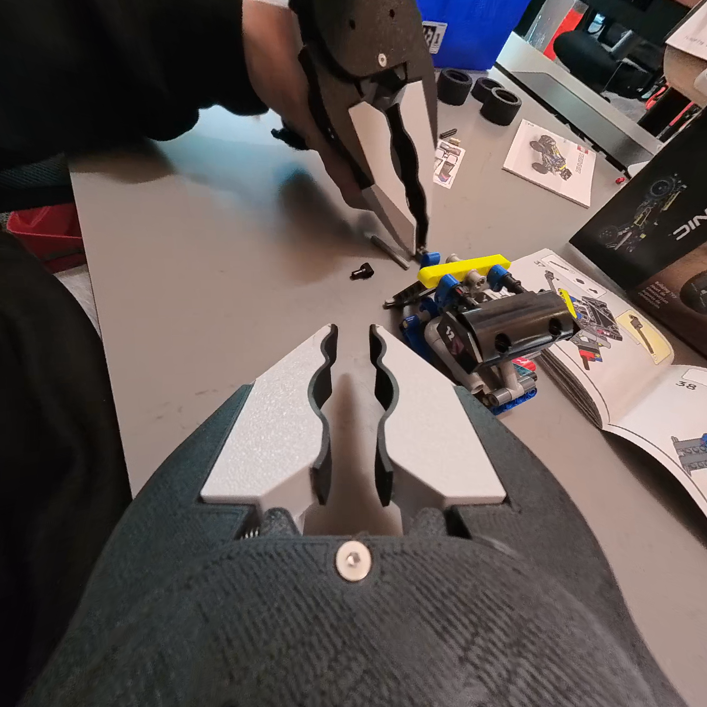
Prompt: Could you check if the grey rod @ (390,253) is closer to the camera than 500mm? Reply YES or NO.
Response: YES

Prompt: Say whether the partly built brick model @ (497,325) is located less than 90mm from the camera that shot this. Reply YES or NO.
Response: NO

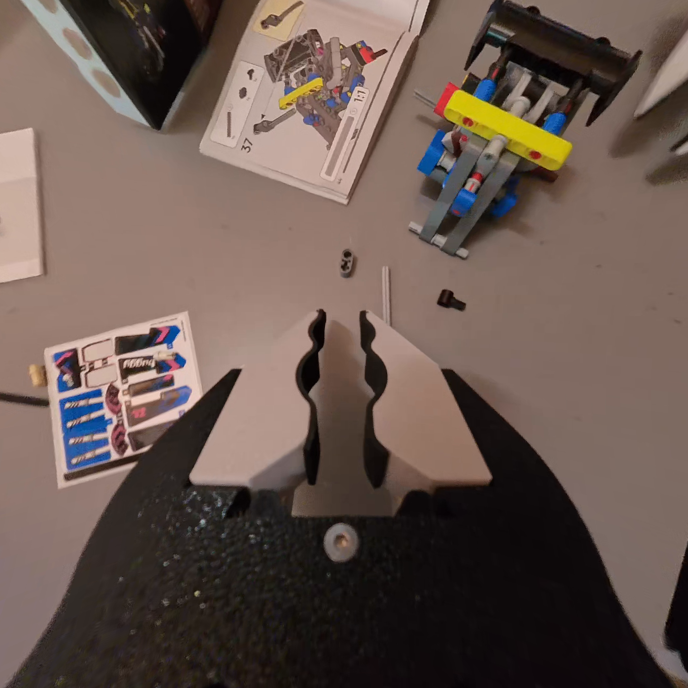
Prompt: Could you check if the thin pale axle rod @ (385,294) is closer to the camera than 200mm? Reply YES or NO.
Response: YES

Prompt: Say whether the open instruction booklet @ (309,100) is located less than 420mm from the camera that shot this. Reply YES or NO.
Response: YES

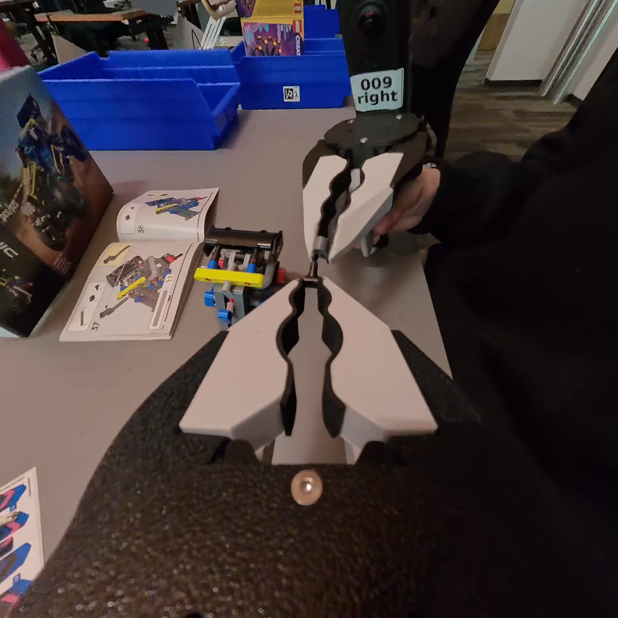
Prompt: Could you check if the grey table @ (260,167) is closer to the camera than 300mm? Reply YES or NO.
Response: NO

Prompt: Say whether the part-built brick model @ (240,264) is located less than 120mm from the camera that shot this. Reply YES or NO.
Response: NO

